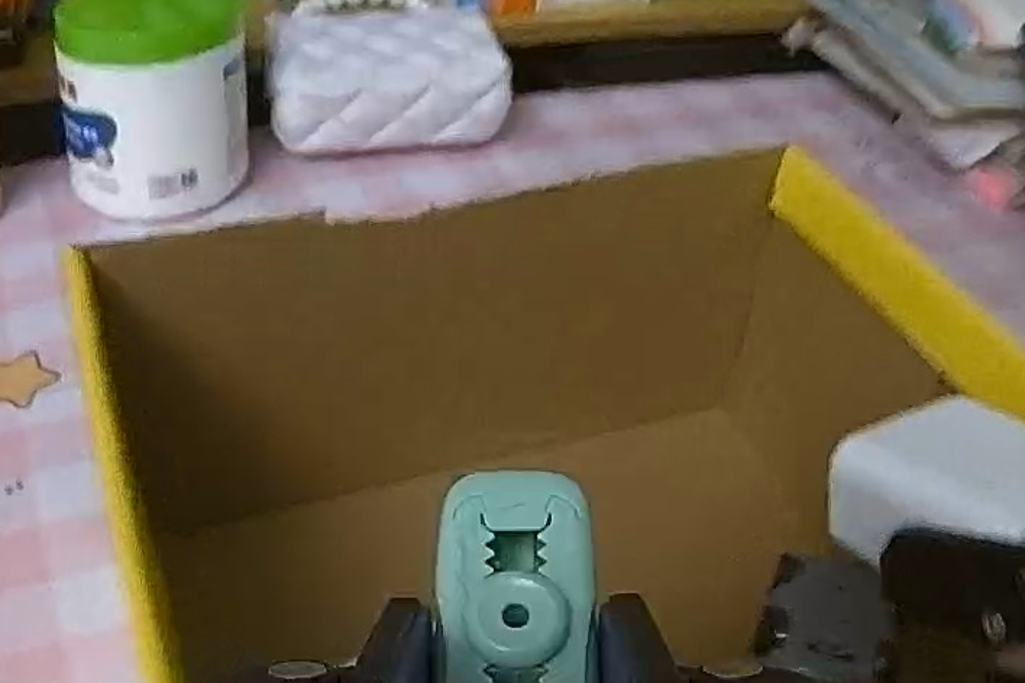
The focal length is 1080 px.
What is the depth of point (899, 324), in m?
0.323
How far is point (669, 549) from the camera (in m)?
0.374
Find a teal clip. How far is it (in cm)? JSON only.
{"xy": [513, 673], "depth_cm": 12.4}
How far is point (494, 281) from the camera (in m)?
0.344
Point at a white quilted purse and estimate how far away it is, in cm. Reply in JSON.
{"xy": [391, 78], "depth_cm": 53.4}
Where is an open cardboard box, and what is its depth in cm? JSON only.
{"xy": [375, 361], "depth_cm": 34.4}
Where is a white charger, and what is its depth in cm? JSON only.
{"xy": [979, 494], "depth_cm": 18.0}
